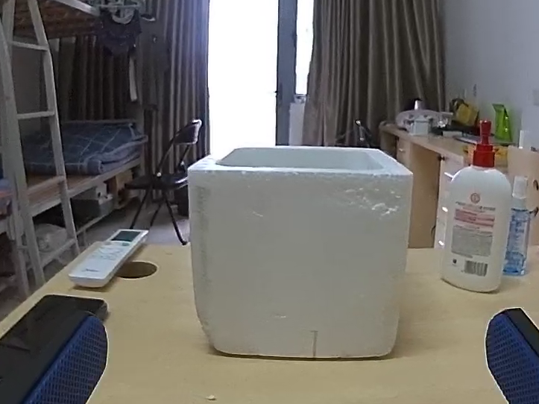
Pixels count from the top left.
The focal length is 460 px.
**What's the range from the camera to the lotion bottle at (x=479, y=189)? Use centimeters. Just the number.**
47.5

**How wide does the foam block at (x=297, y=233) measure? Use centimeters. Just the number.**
16.4

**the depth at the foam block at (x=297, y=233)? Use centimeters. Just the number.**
34.0

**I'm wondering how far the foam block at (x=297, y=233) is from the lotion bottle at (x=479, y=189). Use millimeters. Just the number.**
243

